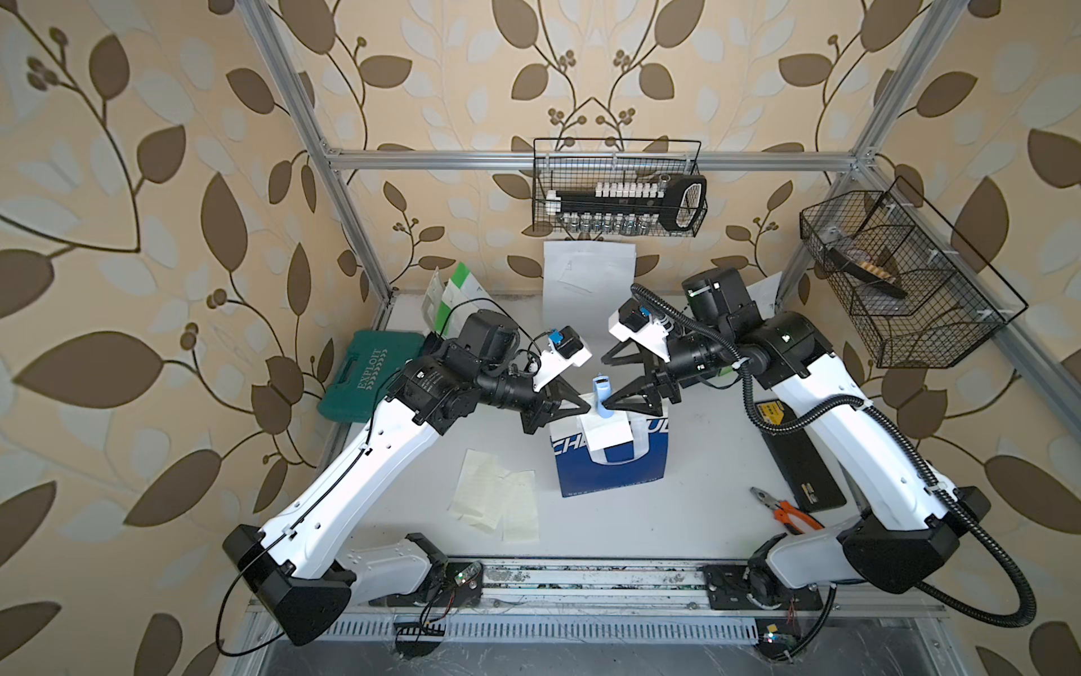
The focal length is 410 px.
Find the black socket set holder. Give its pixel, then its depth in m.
(675, 203), 0.856 m
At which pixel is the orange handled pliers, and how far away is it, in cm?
(778, 507), 82.7 cm
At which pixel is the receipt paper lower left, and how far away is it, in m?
(515, 492), 0.870 m
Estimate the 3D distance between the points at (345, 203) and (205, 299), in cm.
45.5
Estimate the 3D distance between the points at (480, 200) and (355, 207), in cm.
32.2
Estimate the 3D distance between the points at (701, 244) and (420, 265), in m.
0.793
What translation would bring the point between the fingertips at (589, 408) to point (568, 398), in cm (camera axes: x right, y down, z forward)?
-3.2, -2.2, -4.2
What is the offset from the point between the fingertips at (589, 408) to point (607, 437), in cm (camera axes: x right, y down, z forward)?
3.0, 5.0, 2.7
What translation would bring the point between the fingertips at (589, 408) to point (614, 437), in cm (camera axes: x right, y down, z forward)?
4.1, 4.9, 2.3
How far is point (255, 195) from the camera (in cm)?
76.0
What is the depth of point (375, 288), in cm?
122.9
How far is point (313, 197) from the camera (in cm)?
94.1
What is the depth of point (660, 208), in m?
0.858
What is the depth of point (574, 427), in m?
0.640
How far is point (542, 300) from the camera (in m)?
1.086
